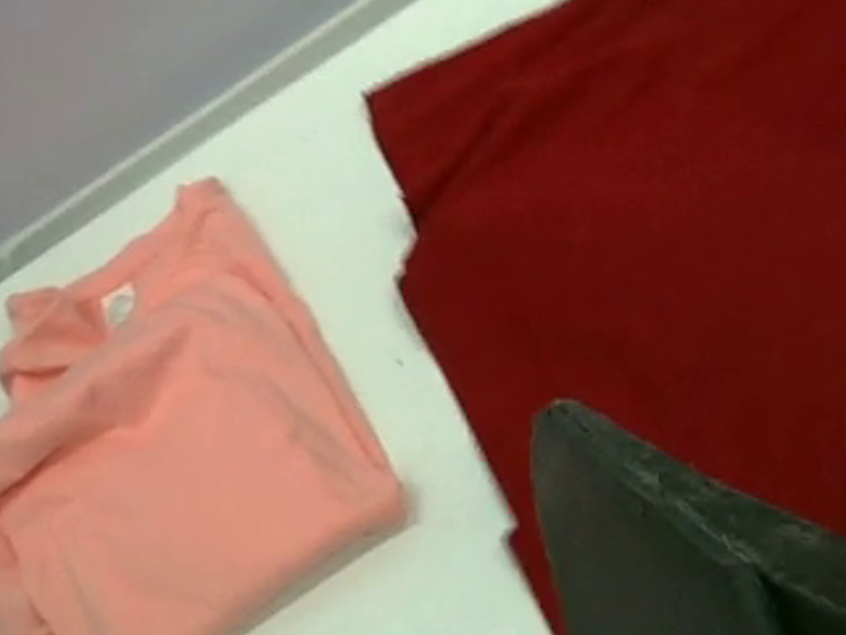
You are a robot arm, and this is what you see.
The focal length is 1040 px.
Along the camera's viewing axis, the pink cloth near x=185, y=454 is 582 mm out.
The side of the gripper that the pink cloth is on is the left.
